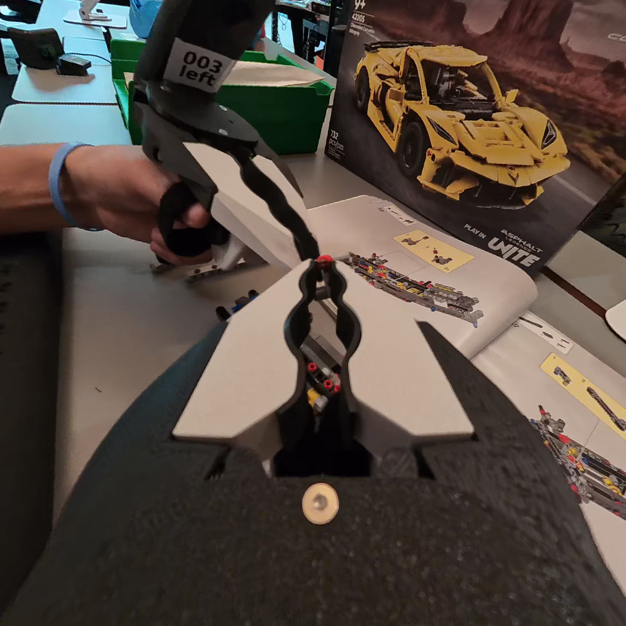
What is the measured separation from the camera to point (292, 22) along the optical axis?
123.5cm

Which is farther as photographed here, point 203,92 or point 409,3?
point 409,3

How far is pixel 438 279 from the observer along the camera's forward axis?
1.036 ft

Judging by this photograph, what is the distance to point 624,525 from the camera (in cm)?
19.6

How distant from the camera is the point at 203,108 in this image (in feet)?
0.630

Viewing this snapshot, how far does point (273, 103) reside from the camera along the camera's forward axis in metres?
0.423

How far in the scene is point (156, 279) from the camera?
29.1 centimetres

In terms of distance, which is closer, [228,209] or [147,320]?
[228,209]

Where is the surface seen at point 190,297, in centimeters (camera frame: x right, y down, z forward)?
(-11.0, -1.5, 28.0)

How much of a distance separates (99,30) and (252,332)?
1.341 metres

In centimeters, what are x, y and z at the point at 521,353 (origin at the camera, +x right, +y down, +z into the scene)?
(19.5, 3.7, 27.6)

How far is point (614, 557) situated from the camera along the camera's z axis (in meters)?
0.185

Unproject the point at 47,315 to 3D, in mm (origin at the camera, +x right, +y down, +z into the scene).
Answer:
(-199, 1, 238)

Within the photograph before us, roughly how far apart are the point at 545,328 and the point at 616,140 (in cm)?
18.0

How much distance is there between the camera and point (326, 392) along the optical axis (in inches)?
7.98

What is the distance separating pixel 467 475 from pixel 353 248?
0.318 meters

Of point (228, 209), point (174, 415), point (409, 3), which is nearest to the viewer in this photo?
point (174, 415)

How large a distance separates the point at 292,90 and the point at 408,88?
0.165 m

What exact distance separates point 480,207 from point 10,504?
0.465m

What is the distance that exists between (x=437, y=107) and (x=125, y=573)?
0.452m

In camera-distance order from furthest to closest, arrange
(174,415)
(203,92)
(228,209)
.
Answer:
(203,92) > (228,209) > (174,415)

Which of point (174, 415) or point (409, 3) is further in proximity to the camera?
point (409, 3)

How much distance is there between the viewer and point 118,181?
0.210 m
